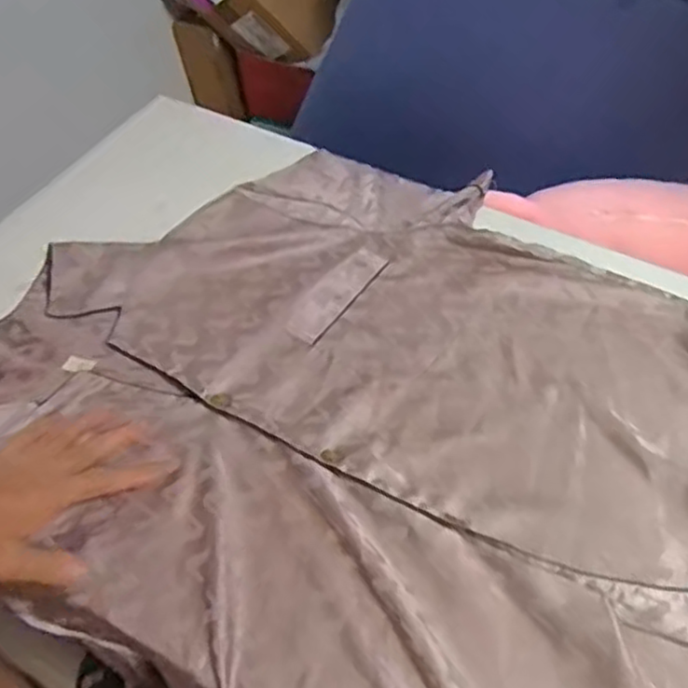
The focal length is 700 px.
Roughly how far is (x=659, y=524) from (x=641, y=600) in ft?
0.208

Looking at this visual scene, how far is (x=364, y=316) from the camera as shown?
2.145ft

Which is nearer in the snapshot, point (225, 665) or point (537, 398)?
point (225, 665)

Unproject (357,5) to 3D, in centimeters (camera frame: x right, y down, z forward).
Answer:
(1.5, -39.6, 79.1)

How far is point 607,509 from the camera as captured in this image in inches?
20.85

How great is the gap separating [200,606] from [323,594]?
0.279ft

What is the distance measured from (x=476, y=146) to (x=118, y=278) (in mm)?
489

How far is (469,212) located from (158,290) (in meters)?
0.310

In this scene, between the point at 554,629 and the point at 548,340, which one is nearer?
the point at 554,629

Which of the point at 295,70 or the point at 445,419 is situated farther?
the point at 295,70

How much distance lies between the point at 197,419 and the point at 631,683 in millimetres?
372

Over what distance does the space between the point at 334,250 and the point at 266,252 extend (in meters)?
0.067

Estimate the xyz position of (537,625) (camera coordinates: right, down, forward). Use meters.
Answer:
(0.132, 0.189, 0.487)

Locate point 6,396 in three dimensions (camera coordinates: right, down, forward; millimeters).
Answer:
(-281, 41, 637)

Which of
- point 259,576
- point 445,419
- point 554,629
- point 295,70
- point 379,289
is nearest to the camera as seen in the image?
point 554,629

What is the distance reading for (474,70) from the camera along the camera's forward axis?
838 mm

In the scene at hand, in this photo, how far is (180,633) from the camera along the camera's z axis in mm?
524

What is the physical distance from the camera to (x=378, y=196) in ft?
2.401

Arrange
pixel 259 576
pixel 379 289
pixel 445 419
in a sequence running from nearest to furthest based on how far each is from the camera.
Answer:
pixel 259 576 < pixel 445 419 < pixel 379 289

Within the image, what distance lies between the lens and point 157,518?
56.4 centimetres

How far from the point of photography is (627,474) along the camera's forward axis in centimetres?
54.1

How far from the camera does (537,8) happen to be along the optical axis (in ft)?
2.558

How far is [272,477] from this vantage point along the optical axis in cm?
56.9
